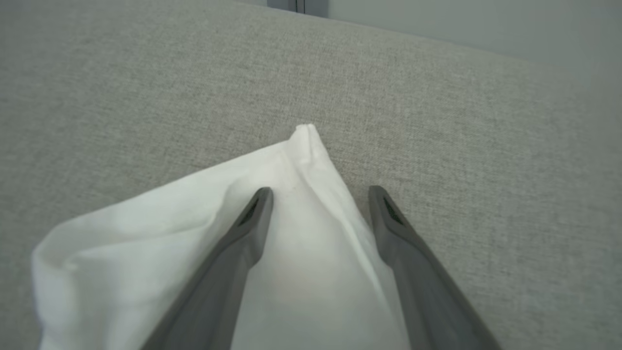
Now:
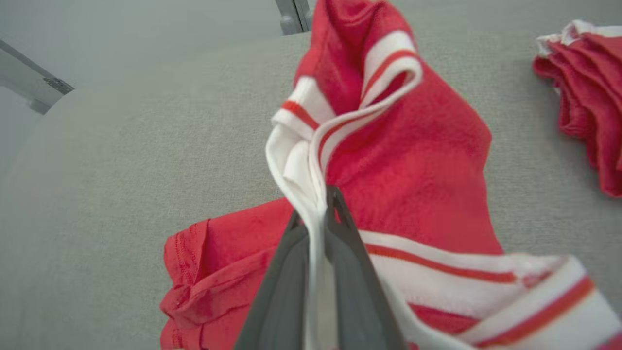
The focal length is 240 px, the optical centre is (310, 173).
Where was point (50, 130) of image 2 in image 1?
out of view
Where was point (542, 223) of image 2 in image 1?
out of view
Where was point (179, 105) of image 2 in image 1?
out of view
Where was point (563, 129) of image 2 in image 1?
out of view
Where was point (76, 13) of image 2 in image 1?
out of view
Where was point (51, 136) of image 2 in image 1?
out of view
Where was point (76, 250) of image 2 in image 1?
out of view
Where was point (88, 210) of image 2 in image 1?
out of view
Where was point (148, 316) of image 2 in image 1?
out of view
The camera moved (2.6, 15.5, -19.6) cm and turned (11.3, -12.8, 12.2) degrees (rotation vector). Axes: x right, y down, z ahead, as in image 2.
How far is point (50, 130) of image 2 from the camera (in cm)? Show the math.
Same point in image 1: out of view, so can't triangulate
Estimated depth ≈ 40.5 cm
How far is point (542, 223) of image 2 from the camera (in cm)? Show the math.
Same point in image 1: out of view, so can't triangulate
Estimated depth ≈ 17.3 cm
